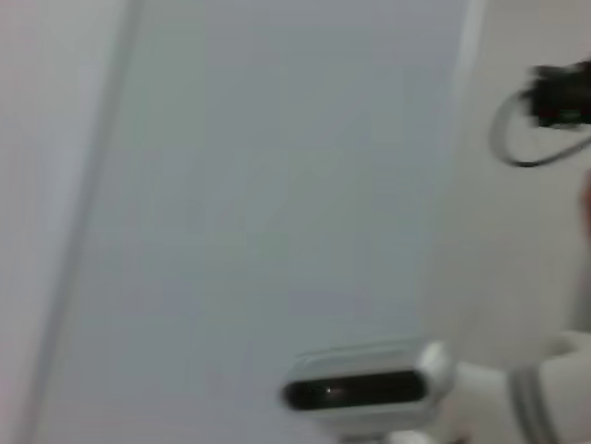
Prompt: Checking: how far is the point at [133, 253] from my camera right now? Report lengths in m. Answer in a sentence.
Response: The depth of the point at [133, 253] is 0.902m.

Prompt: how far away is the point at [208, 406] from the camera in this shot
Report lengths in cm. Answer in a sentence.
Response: From the viewpoint of this photo, the point at [208, 406] is 86.1cm away.

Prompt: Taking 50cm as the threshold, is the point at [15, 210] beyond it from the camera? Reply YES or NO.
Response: YES

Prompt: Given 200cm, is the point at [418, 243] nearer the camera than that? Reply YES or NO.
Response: YES

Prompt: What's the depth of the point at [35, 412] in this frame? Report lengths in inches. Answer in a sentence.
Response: The point at [35, 412] has a depth from the camera of 33.2in.

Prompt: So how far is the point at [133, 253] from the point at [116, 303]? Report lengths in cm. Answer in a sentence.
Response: Measured point to point, the point at [133, 253] and the point at [116, 303] are 5.9cm apart.

